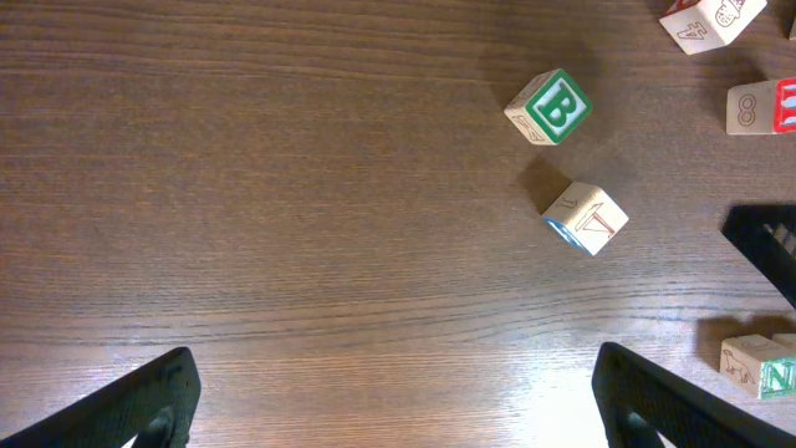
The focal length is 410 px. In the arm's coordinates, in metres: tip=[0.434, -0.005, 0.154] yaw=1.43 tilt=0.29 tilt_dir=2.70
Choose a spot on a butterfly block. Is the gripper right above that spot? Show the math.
Butterfly block: pixel (585, 215)
Going straight down, the gripper lands at: (373, 232)
Gap right in the image ≈ 0.122 m
Gap up in the image ≈ 0.015 m
Image right, in the arm's axes = (cos(yaw), sin(yaw)) = (cos(1.43), sin(1.43)) = (0.140, 0.990)
Image up, in the arm's axes = (-sin(yaw), cos(yaw)) = (-0.990, 0.140)
Move = gap right × image right + gap up × image up = 0.122 × (0.140, 0.990) + 0.015 × (-0.990, 0.140) = (0.002, 0.123) m
New position = tip + move = (0.434, -0.005) + (0.002, 0.123) = (0.436, 0.118) m
Length of the move = √(0.002² + 0.123²) = 0.123 m
Lined up (within 0.02 m)? 0.123 ≥ 0.02, so no
